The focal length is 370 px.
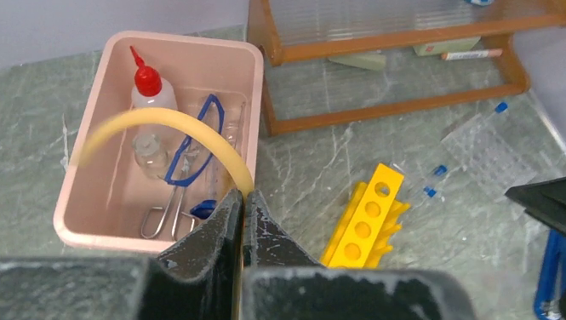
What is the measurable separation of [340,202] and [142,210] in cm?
30.3

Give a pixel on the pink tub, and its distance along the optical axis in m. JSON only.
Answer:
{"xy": [77, 225], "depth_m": 0.407}

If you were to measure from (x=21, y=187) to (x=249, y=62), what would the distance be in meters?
0.391

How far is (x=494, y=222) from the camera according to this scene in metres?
0.609

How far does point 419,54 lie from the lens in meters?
0.699

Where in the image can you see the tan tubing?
(157,117)

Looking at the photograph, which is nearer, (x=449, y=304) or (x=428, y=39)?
(x=449, y=304)

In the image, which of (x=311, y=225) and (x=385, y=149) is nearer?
(x=311, y=225)

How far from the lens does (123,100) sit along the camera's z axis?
51.7cm

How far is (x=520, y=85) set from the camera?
0.692 meters

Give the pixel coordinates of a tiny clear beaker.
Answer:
(149,152)

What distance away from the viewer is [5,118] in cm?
56.5

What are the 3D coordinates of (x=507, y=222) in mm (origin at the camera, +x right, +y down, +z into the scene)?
(361, 100, 612)

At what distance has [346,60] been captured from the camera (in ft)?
2.162

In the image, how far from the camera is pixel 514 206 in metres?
0.624

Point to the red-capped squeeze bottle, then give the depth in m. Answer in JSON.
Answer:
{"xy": [149, 93], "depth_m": 0.480}

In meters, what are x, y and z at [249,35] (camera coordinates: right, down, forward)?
(-0.057, -0.210, 0.610)

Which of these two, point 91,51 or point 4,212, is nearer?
point 4,212

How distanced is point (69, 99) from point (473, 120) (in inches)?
27.95

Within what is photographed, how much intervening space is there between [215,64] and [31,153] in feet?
1.063

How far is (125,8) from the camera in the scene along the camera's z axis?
0.576 m
